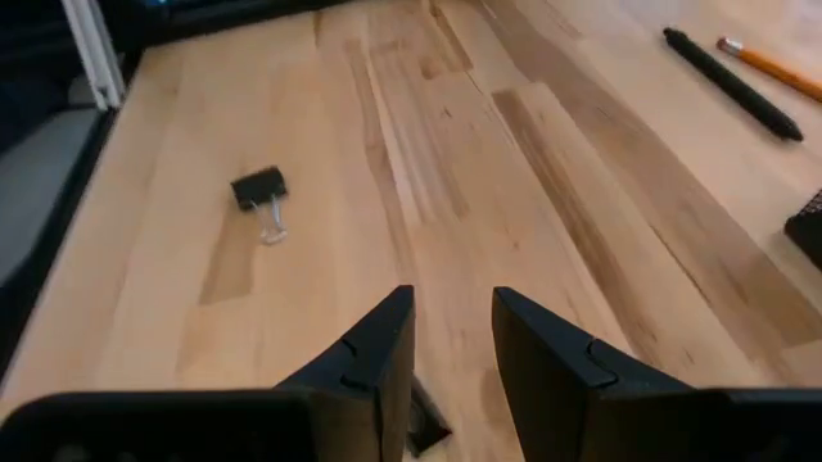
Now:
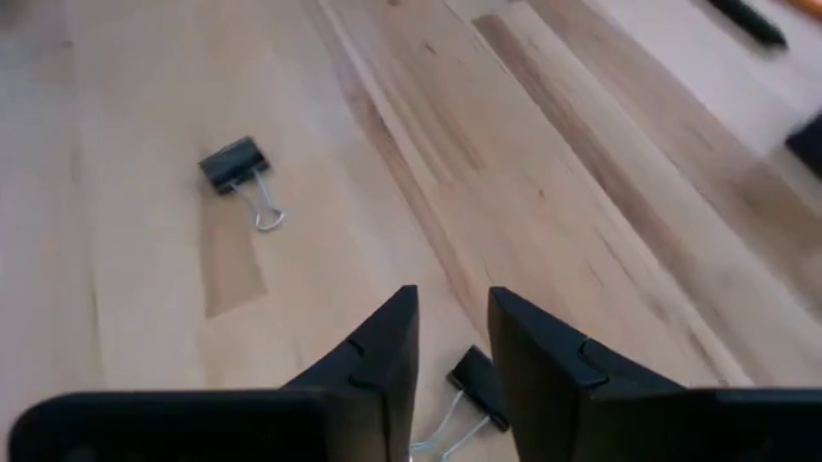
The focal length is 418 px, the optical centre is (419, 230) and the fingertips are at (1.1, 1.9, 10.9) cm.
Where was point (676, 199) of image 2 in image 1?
[653, 270]
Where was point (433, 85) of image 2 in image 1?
[442, 143]
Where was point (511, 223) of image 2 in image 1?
[480, 268]
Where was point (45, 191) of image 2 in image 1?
[121, 193]
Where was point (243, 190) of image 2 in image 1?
[261, 209]
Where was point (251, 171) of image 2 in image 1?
[270, 194]
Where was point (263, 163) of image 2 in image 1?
[283, 189]
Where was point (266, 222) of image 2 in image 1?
[270, 237]
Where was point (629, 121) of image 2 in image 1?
[622, 193]
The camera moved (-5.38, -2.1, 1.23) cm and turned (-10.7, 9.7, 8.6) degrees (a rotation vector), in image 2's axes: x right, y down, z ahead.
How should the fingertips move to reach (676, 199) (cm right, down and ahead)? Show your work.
Match in image 1: (653, 270)
Lens distortion: small
Corrected for the turn = (653, 270) rotated by (10.7, -9.7, -8.6) degrees = (566, 164)
Parallax in x = 566 - 676 = -110 px
Pixels from centre = 566 - 419 = 147 px
Depth = (focal length * move right - pixels from centre * move ahead) / parallax = (418 * (-5.38) - 147 * 1.23) / (-110) = (-2248.84 - 180.81) / (-110) = -2429.65 / (-110) = 22.1 cm
Right of the camera = (x - centre x) * depth / focal length = (676 - 419) * 22.1 / 418 = 13.6 cm
Down from the camera = (y - centre y) * depth / focal length = (199 - 230) * 22.1 / 418 = -1.6 cm
From the fingertips = (right, down, depth) - fingertips = (13.6, -1.6, 22.1) - (1.1, 1.9, 10.9) = (12.5, -3.5, 11.2) cm
Is that point where the fingertips would close? no
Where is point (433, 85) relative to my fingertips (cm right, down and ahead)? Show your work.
Match in image 1: (442, 143)
Lens distortion: small
Corrected for the turn = (442, 143) rotated by (10.7, -9.7, -8.6) degrees = (350, 59)
Parallax in x = 350 - 433 = -83 px
Pixels from centre = 350 - 419 = -69 px
Depth = (focal length * move right - pixels from centre * move ahead) / parallax = (418 * (-5.38) - (-69) * 1.23) / (-83) = (-2248.84 - (-84.87)) / (-83) = -2163.97 / (-83) = 26.1 cm
Right of the camera = (x - centre x) * depth / focal length = (433 - 419) * 26.1 / 418 = 0.9 cm
Down from the camera = (y - centre y) * depth / focal length = (85 - 230) * 26.1 / 418 = -9.1 cm
From the fingertips = (right, down, depth) - fingertips = (0.9, -9.1, 26.1) - (1.1, 1.9, 10.9) = (-0.2, -11.0, 15.2) cm
Is that point where the fingertips would close? no
